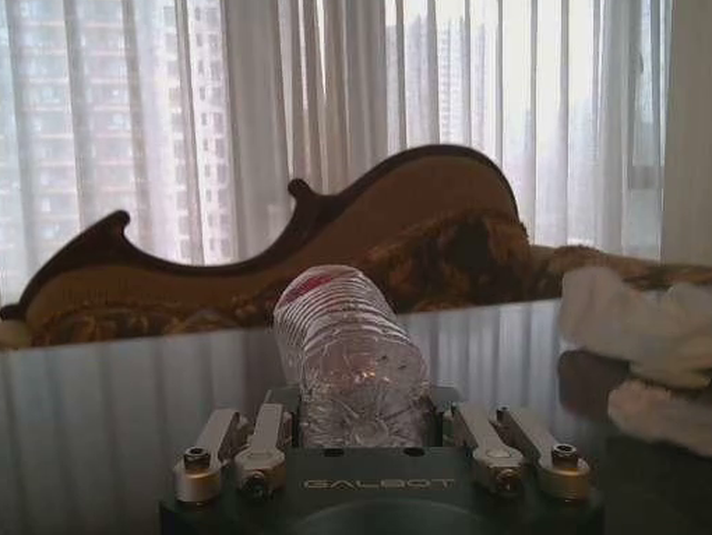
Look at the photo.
> Say how far point column 635, row 104 is from point column 288, row 80. Use centimetres.
Approximately 179 centimeters
> I need to know: is point column 307, row 98 over 400 centimeters from the camera? Write 1 for yes and 0 for no.
0
> How far away does point column 529, row 115 sit from the point where this was shot, in centimetres?
Approximately 267 centimeters
> Depth to point column 635, row 104, please. Use centimetres.
Approximately 285 centimeters
> depth check: point column 272, row 298 vs point column 288, row 80, which is farther
Point column 288, row 80
> Let me check the distance from point column 173, row 320 to point column 272, row 298. Use centimetres.
Approximately 28 centimeters
> Point column 200, row 45 or point column 173, row 320, which one's closer?
Point column 173, row 320
> Point column 200, row 45 to point column 307, row 98, how far, in centimetres?
Approximately 47 centimeters
